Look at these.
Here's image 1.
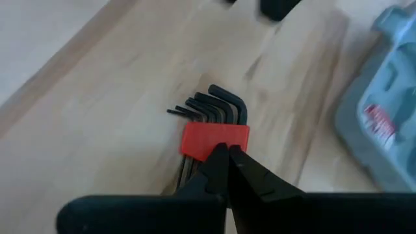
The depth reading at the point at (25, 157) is 8.0 cm.
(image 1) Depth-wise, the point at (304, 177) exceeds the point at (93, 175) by 3.7 cm.
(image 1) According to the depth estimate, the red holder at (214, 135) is 10.3 cm from the camera.
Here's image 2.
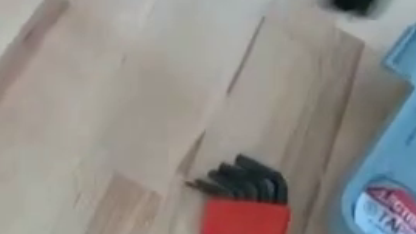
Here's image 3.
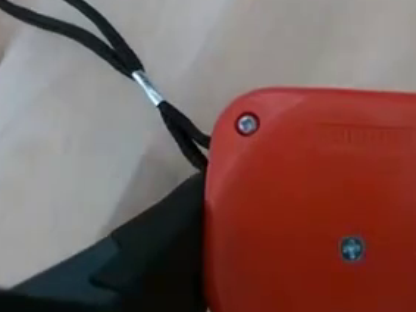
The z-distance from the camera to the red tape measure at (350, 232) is 8.3 cm.
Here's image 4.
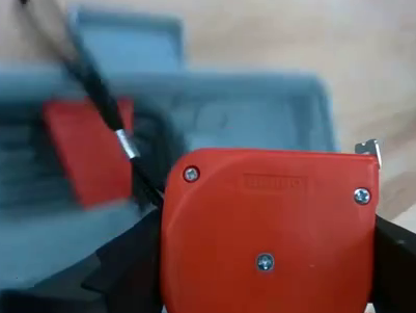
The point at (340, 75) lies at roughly 24.0 cm from the camera.
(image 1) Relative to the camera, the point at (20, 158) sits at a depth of 7.9 cm.
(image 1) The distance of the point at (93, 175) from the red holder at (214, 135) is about 5.5 cm.
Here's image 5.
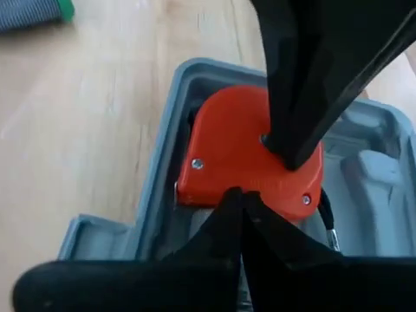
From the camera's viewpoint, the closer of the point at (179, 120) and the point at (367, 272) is the point at (367, 272).
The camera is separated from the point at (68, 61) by 14.1 cm.
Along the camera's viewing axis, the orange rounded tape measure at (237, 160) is 11.6 cm out.
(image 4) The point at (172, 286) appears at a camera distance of 8.6 cm.
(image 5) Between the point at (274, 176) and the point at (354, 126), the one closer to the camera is the point at (274, 176).
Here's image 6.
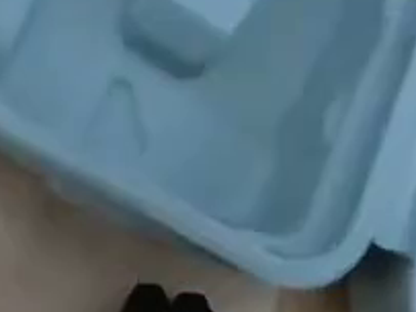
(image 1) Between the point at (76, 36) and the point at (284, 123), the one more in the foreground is the point at (76, 36).
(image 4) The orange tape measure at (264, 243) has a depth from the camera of 8.5 cm.
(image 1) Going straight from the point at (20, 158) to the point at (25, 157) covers 0.2 cm.
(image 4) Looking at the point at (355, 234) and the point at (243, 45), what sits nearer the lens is the point at (355, 234).
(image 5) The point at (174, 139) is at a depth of 12.2 cm.
